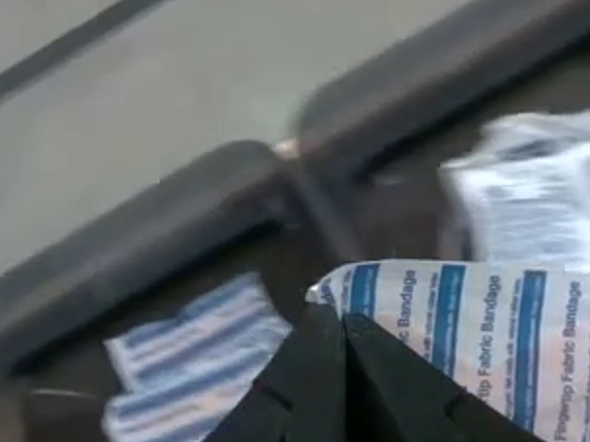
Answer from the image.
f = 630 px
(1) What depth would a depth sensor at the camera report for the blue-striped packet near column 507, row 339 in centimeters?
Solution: 12.1
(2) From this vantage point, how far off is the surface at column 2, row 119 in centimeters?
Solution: 149.5
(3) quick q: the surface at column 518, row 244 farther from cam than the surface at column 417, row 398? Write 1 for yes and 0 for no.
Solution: 1
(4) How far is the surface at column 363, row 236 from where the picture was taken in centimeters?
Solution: 30.7
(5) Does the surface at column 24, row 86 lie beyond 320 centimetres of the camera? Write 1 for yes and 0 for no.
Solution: 0
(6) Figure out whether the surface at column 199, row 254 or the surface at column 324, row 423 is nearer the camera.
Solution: surface at column 324, row 423
